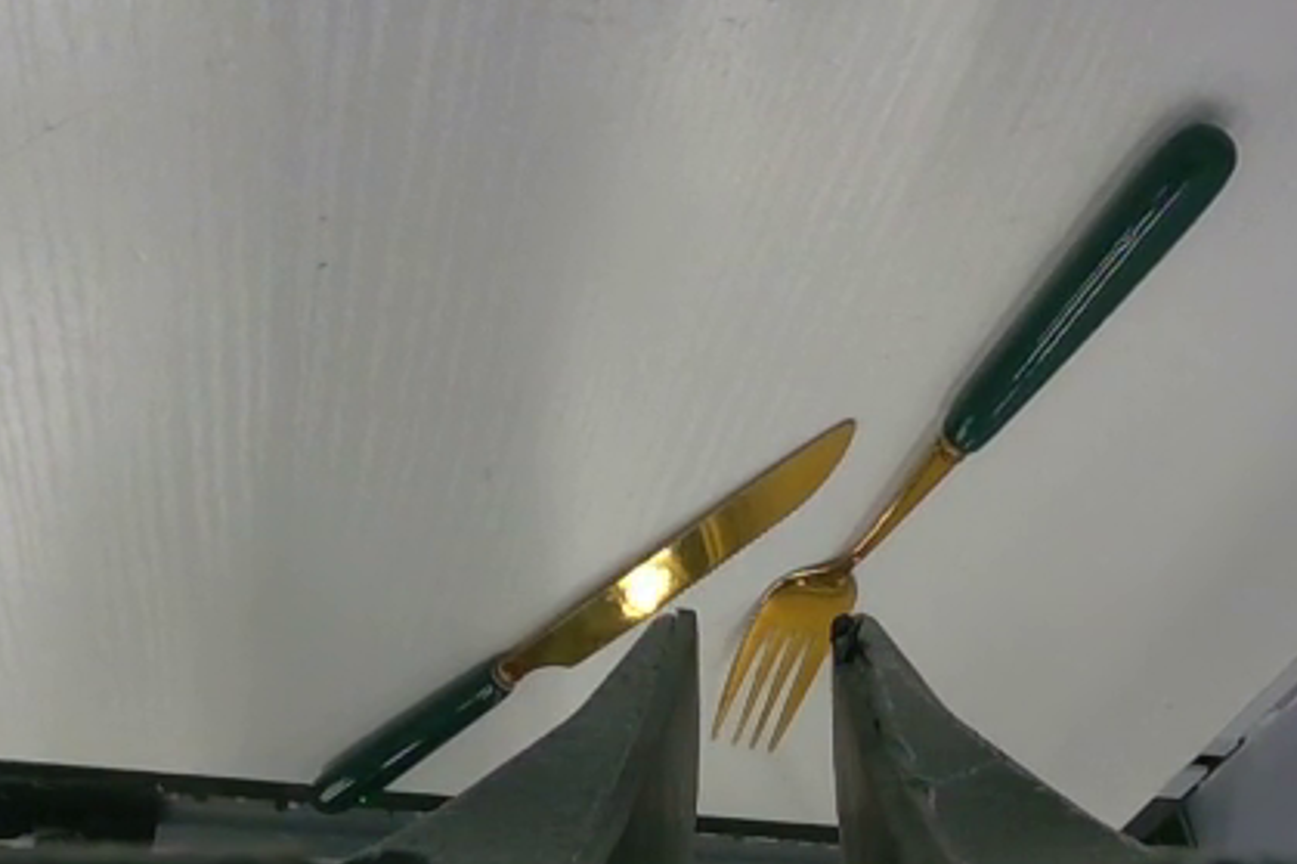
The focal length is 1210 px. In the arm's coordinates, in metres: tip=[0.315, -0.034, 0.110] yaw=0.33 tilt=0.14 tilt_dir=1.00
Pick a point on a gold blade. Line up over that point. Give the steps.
Gold blade: at (763, 503)
Spot straight below the gripper: (705, 196)
Error right in the image ≈ 0.010 m
Error up in the image ≈ -0.081 m
Image right, in the arm's axes = (cos(yaw), sin(yaw)) = (cos(0.33), sin(0.33)) = (0.946, 0.324)
Image up, in the arm's axes = (-sin(yaw), cos(yaw)) = (-0.324, 0.946)
Move = error right × image right + error up × image up = 0.010 × (0.946, 0.324) + (-0.081) × (-0.324, 0.946) = (0.036, -0.073) m
New position = tip + move = (0.315, -0.034) + (0.036, -0.073) = (0.351, -0.107) m
Length of the move = √(0.036² + (-0.073)²) = 0.081 m
Already lined up (within 0.02 m)? 0.081 ≥ 0.02, so no
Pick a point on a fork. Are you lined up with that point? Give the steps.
Fork: at (1156, 209)
Spot straight below the gripper: (705, 196)
Error right in the image ≈ 0.081 m
Error up in the image ≈ 0.000 m
Image right, in the arm's axes = (cos(yaw), sin(yaw)) = (cos(0.33), sin(0.33)) = (0.946, 0.324)
Image up, in the arm's axes = (-sin(yaw), cos(yaw)) = (-0.324, 0.946)
Move = error right × image right + error up × image up = 0.081 × (0.946, 0.324) + 0.000 × (-0.324, 0.946) = (0.077, 0.026) m
New position = tip + move = (0.315, -0.034) + (0.077, 0.026) = (0.392, -0.008) m
Length of the move = √(0.077² + 0.026²) = 0.081 m
Lined up (within 0.02 m)? 0.081 ≥ 0.02, so no
